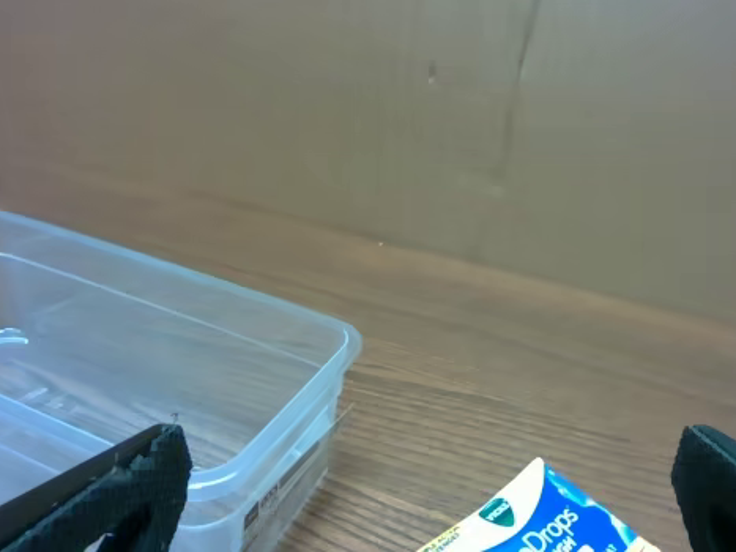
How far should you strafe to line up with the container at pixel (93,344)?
Estimate: 24.5 cm to the left.
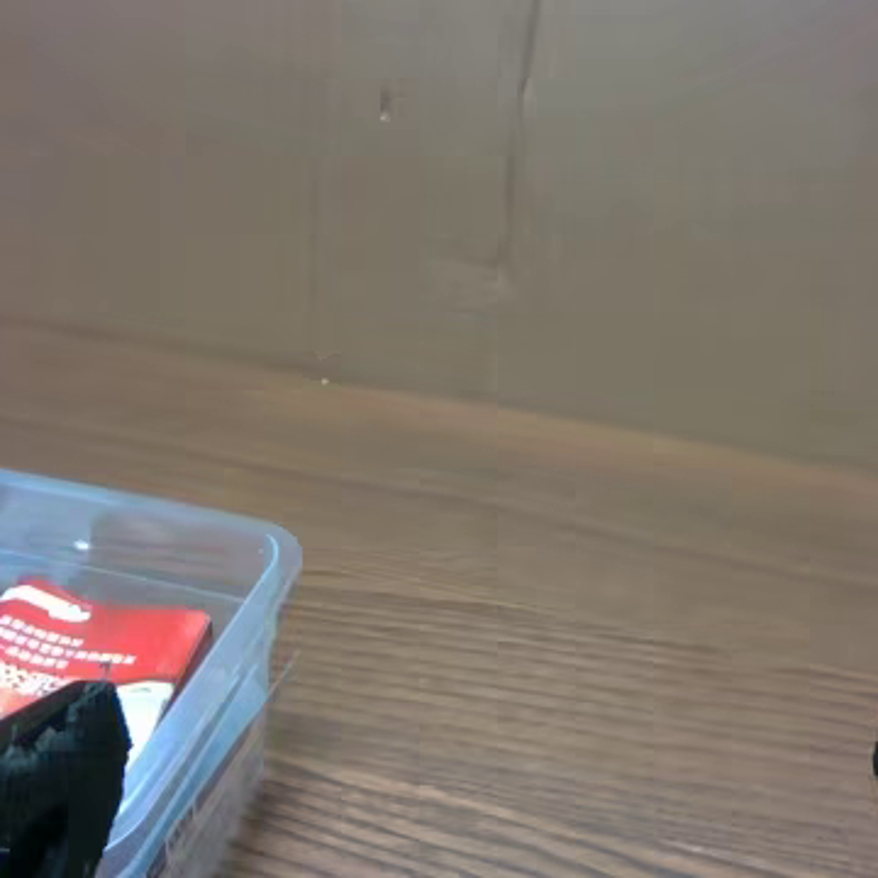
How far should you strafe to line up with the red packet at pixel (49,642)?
Estimate: 14.4 cm to the left.
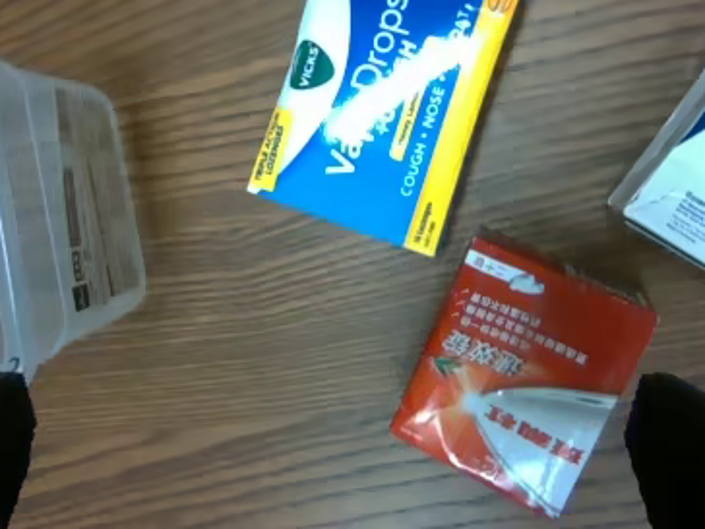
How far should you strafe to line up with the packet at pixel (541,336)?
Estimate: 8.0 cm to the right.
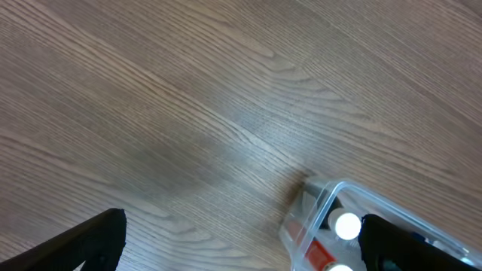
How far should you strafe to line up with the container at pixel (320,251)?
Estimate: 8.9 cm to the right.
